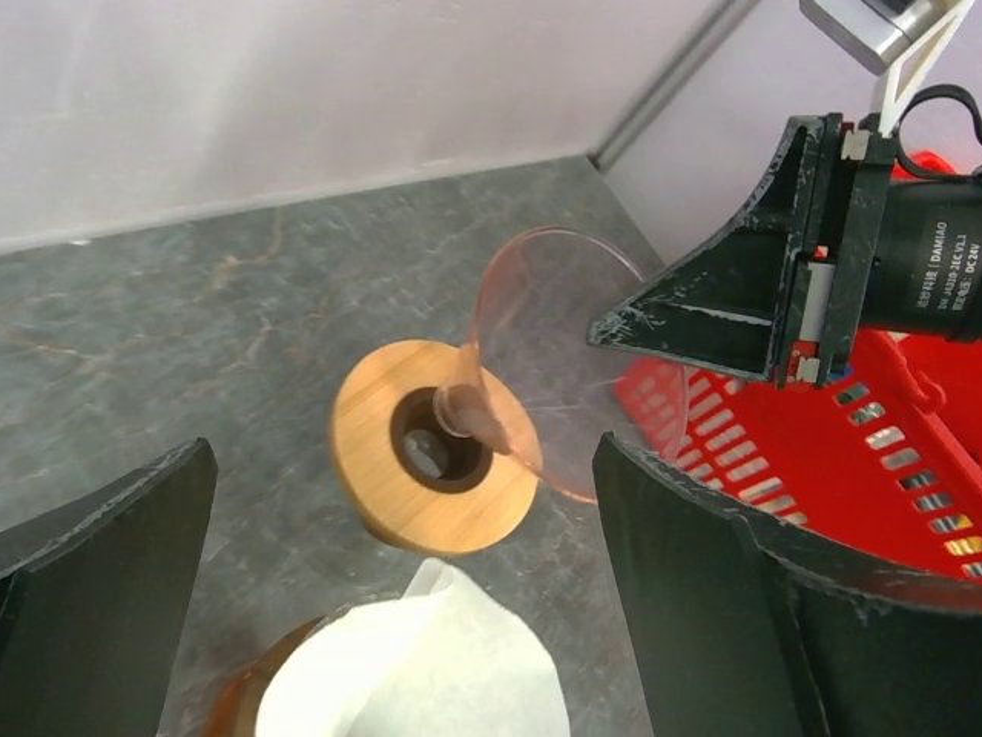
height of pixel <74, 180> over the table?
5.1 cm

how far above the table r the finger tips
30.9 cm

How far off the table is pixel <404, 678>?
21.8 cm

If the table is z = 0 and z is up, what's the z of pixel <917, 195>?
35.3 cm

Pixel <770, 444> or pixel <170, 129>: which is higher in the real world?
pixel <770, 444>

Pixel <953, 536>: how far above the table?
19.7 cm

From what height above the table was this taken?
43.7 cm

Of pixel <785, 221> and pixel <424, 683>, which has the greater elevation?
pixel <785, 221>

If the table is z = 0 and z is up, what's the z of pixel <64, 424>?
0.0 cm

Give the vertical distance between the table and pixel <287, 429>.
0.0 cm

